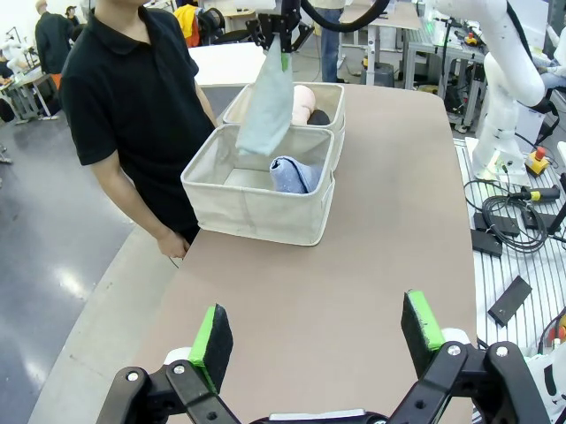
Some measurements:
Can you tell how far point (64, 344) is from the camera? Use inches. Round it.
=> 56 inches.
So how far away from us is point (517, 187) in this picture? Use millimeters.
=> 869 millimeters.
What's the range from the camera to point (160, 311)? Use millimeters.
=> 573 millimeters.
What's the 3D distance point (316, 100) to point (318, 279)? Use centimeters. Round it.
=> 53 centimeters.
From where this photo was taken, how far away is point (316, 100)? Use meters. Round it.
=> 0.87 meters.
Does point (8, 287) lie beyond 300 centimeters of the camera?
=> No.
